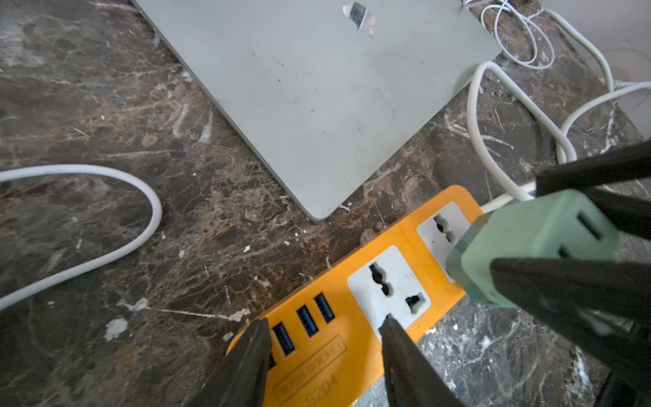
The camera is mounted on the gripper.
Question: Distance and direction, both horizontal and vertical, from the gripper's aim to the orange power strip, in mm?
Answer: right: 4 and down: 17

Question: To line the hand up with the pale green charger block, how far left or right, and how far up or down, in mm?
Answer: right: 81 and up: 45

Question: how far do the fingers have to go forward to get to the grey laptop
Give it in mm. Number only.
Answer: 121

Question: Does pointing the jaws straight at the grey laptop require an upward or a downward shift in the gripper camera image?
Answer: up

Question: Give the horizontal offset in the image from the fingertips to the grey laptop. Give it in mm.
Answer: right: 3

